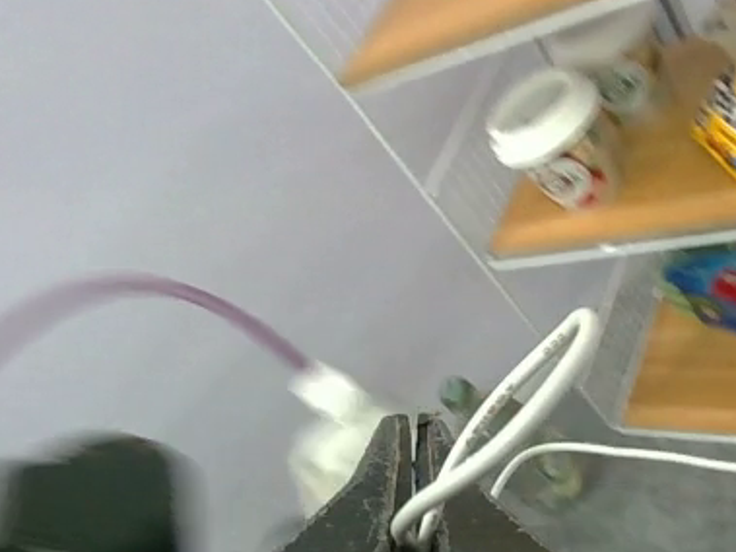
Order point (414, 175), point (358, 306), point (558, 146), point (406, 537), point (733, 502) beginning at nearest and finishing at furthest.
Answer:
point (406, 537), point (558, 146), point (414, 175), point (733, 502), point (358, 306)

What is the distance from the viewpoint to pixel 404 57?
0.43 m

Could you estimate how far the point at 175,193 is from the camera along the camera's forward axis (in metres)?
0.62

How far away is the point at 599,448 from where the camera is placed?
650 millimetres

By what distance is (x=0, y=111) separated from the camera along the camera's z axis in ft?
1.80

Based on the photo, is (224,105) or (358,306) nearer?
(224,105)

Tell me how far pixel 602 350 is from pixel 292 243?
0.32m

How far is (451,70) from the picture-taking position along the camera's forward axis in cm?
69.7

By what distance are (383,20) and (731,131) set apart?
21.5 cm

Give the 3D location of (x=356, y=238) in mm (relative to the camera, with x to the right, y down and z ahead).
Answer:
(-10, -34, 705)

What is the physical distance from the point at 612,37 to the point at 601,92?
0.120 feet

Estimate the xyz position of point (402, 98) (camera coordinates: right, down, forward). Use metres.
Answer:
(0.032, -0.156, 0.685)

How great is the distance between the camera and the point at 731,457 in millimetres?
587

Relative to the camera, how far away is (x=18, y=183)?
22.28 inches

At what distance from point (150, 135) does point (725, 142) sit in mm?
408

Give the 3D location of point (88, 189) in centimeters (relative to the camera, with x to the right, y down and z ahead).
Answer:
(-20.8, -6.3, 58.9)

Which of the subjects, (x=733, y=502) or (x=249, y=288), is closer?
(x=733, y=502)

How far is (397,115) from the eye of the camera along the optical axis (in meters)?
0.69

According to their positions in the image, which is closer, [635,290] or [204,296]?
[204,296]

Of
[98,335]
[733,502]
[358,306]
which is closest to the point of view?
[733,502]

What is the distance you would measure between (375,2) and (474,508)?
445 millimetres

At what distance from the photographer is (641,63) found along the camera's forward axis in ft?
1.64

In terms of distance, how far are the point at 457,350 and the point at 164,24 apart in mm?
417
